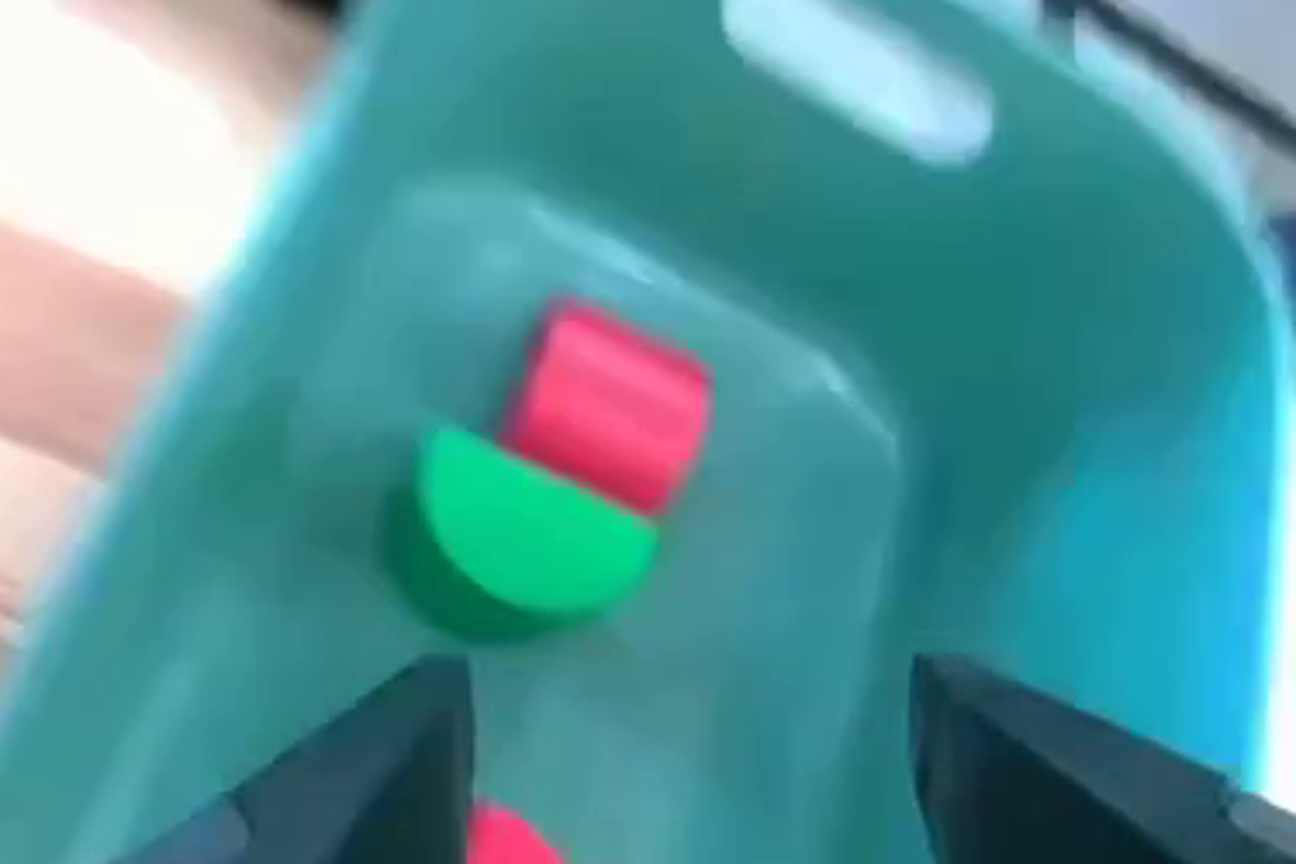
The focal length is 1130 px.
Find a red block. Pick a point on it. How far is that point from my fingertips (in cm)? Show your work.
Where the fingertips would meet: at (708, 695), depth ≈ 10.9 cm
Red block: at (606, 399), depth ≈ 18.9 cm
Forward = object depth − fingertip depth = 18.9 − 10.9 = 8.0 cm
Right of the fingertips ≈ -0.9 cm
Down from the fingertips ≈ -3.6 cm
Total distance = √(forward² + right² + down²) = √(8.0² + (-0.9)² + (-3.6)²) = 8.8 cm
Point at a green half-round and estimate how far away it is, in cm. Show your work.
Position in the image: (523, 537)
Edges: (397, 501), (612, 605)
Apparent span = √((612 − 397)² + (605 − 501)²) = 239 px
Physical span ≈ 3.8 cm
Depth = focal length × physical span / apparent span = 1130 × 3.8 / 239 = 18.0 cm
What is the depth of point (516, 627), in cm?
18.3
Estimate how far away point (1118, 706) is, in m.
0.171
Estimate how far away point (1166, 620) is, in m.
0.170
